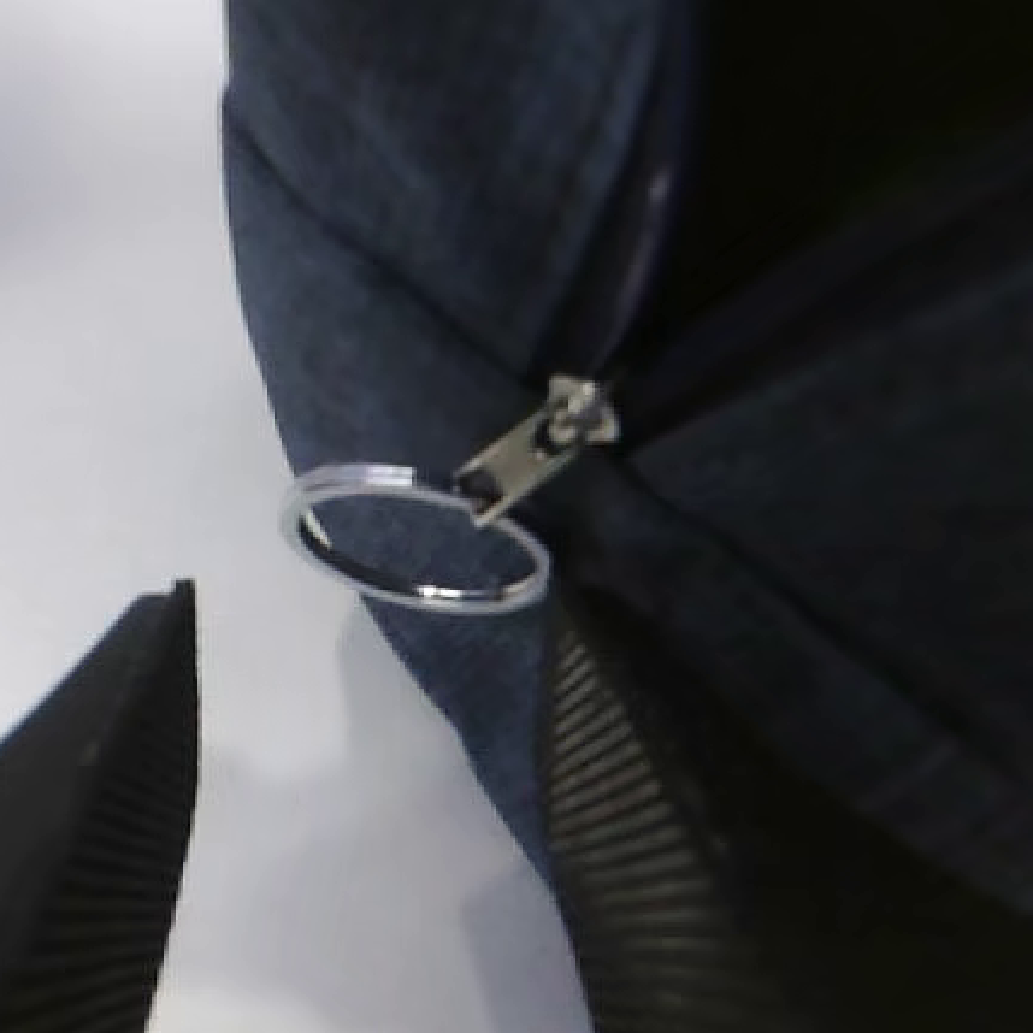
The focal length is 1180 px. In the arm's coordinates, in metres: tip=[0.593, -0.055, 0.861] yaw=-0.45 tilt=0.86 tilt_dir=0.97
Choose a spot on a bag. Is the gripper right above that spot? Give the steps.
Bag: at (783, 836)
Spot straight below the gripper: (283, 763)
Offset right in the picture ≈ 0.018 m
Offset up in the picture ≈ -0.020 m
Picture right, in the arm's axes = (cos(yaw), sin(yaw)) = (cos(-0.45), sin(-0.45)) = (0.900, -0.435)
Picture up, in the arm's axes = (-sin(yaw), cos(yaw)) = (0.435, 0.900)
Move = offset right × picture right + offset up × picture up = 0.018 × (0.900, -0.435) + (-0.020) × (0.435, 0.900) = (0.007, -0.026) m
Goal = tip + move = (0.593, -0.055) + (0.007, -0.026) = (0.600, -0.081) m
Length of the move = √(0.007² + (-0.026)²) = 0.027 m
Lined up (within 0.02 m)? 0.027 ≥ 0.02, so no
